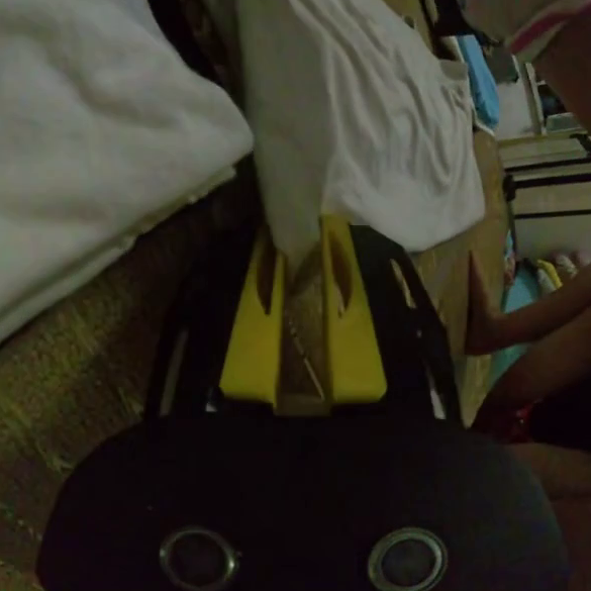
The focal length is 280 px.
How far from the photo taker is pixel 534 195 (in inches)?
55.62

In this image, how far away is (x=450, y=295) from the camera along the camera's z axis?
0.518 meters

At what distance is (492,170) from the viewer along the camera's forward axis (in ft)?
3.164

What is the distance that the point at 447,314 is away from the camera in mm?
512

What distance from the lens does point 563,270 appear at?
1160 millimetres

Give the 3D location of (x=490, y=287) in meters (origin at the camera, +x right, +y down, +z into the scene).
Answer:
(0.741, 0.000, 0.939)

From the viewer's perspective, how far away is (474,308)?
66.4cm

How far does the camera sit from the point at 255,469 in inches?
2.01

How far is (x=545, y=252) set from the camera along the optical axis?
133.6 cm

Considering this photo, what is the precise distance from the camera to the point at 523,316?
1.820 feet
